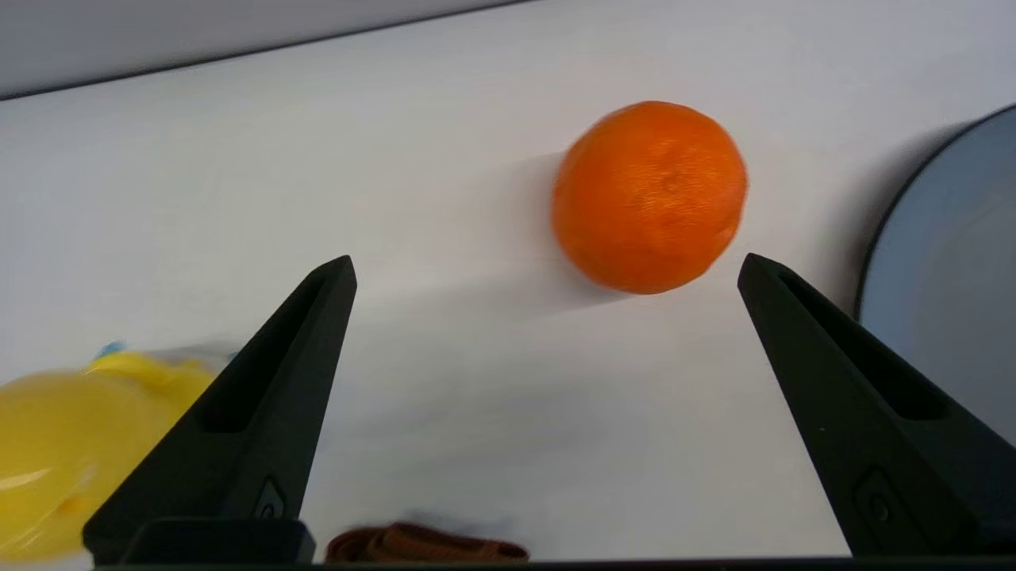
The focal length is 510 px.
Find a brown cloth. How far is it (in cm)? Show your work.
Position in the image: (403, 542)
Edges: (329, 543), (509, 542)
Apparent span = √((509 − 329)² + (543 − 542)²) = 180 px
Real span ≈ 8.1 cm
Distance from the camera = focal length × real span / apparent span = 510 × 8.1 / 180 = 22.9 cm
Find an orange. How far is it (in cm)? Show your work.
Position in the image: (651, 187)
Edges: (627, 291), (669, 103)
Apparent span = √((669 − 627)² + (291 − 103)²) = 193 px
Real span ≈ 6.8 cm
Distance from the camera = focal length × real span / apparent span = 510 × 6.8 / 193 = 18.0 cm
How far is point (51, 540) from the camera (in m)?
0.133
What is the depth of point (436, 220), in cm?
24.0
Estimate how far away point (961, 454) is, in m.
0.068
